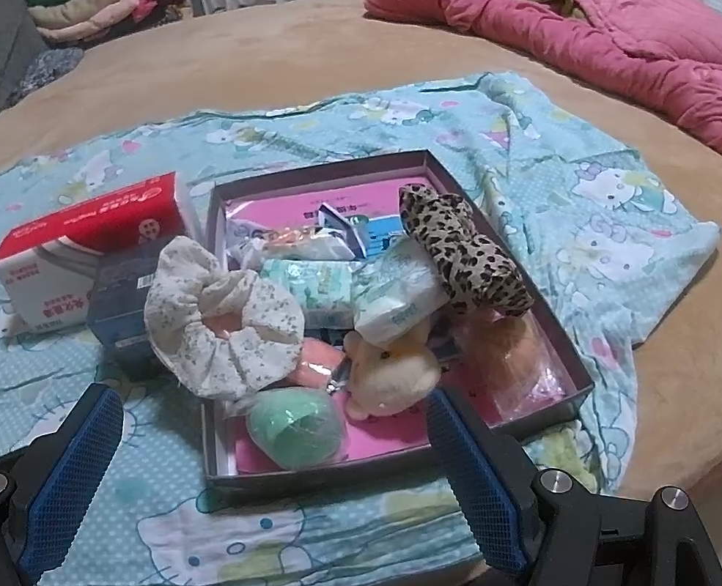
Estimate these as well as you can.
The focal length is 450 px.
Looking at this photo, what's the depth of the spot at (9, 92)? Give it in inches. around 41.4in
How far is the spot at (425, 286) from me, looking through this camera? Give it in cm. around 23.5cm
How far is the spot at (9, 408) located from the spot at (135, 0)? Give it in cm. around 189.6cm
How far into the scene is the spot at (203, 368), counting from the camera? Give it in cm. around 24.3cm
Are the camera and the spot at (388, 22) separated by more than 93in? no
